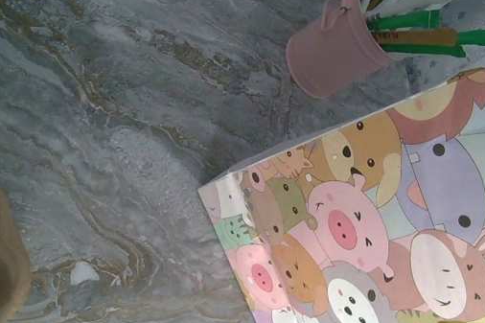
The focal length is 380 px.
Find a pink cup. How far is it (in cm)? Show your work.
Pixel: (334, 52)
Edge pixels: (322, 15), (355, 81)
Size in pixels = √((355 − 322)² + (81 − 15)²) = 74 px
Physical size ≈ 8.6 cm
Depth = focal length × physical size ÷ size in pixels = 380 × 8.6 ÷ 74 = 44.2 cm
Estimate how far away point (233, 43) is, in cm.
43.2
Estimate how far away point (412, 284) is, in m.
0.216
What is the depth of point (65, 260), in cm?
29.0
